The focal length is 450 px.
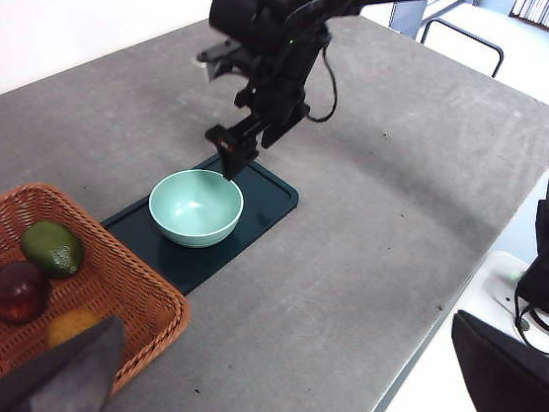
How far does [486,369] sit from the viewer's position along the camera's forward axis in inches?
3.95

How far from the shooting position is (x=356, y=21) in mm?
1127

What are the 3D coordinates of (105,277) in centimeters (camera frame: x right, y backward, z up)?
(-20.3, -54.6, -8.6)

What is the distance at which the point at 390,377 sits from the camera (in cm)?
51.0

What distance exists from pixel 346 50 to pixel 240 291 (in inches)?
26.71

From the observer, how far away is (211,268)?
59.0cm

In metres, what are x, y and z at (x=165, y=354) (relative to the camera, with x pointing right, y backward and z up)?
(-0.123, -0.507, -0.167)

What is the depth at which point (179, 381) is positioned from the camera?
19.18 inches

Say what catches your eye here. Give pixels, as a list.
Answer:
- small orange-brown fruit (70, 326)

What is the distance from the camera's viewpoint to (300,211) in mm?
675

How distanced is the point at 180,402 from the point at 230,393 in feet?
0.174

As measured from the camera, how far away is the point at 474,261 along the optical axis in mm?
639

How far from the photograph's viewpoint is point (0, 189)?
0.653 metres

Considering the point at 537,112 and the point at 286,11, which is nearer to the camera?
the point at 286,11

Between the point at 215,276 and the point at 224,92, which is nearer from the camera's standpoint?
the point at 215,276

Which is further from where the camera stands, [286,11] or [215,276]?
[215,276]

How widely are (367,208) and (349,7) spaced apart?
313 millimetres
